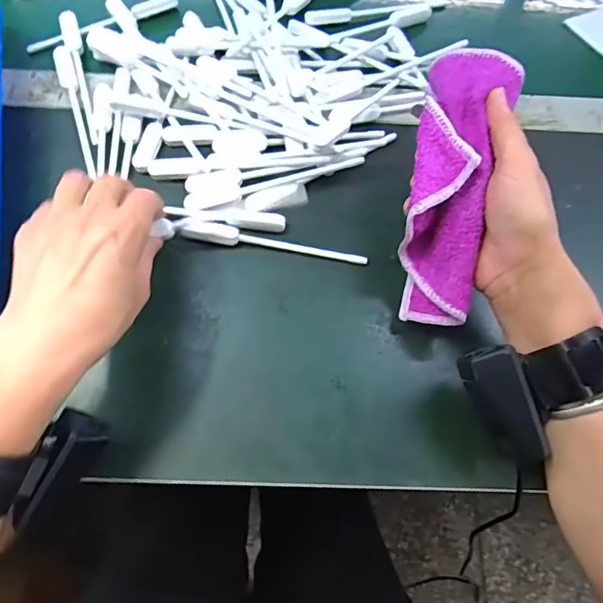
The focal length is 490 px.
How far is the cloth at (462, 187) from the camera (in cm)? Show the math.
Edge pixels: (482, 49), (416, 322)
Actual span ~ 18.9 cm
Apparent span = sqrt((482 - 416)**2 + (322 - 49)**2) = 281 px
Depth = focal length * actual span / apparent span = 490 * 18.9 / 281 = 33.0 cm
